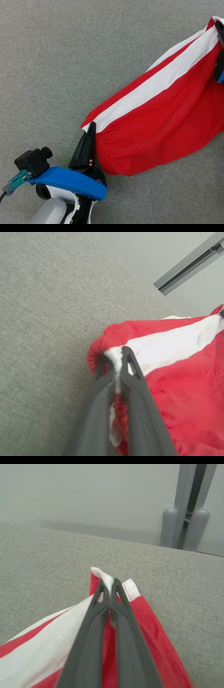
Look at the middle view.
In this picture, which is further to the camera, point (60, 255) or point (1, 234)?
point (60, 255)

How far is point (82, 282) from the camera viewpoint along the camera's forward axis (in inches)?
7.21

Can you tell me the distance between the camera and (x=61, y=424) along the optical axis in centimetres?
11.2

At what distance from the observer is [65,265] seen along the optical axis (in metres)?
0.18

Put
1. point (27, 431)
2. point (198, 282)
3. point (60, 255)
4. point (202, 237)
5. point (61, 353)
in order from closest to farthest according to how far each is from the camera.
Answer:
point (27, 431) → point (61, 353) → point (60, 255) → point (202, 237) → point (198, 282)

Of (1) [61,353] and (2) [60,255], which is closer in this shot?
(1) [61,353]

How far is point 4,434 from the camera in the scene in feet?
0.31

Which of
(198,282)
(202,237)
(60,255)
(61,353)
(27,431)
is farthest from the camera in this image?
(198,282)

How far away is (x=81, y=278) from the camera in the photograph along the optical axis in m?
0.19

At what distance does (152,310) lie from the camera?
0.26 metres

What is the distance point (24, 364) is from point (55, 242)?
14.0 cm

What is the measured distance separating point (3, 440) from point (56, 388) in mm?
38

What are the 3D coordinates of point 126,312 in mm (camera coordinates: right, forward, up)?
(17, 207, 37)

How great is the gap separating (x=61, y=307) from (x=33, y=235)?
0.08m

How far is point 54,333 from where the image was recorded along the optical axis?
0.14 m

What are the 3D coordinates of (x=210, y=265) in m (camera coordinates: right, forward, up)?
(0.320, 0.561, 0.256)

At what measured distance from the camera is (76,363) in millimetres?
135

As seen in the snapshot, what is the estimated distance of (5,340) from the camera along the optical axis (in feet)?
0.37

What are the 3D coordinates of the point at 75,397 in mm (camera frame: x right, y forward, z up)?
(-24, 123, -36)

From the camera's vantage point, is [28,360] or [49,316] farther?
[49,316]

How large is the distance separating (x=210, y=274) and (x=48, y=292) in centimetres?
60.6

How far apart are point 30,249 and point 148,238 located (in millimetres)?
487
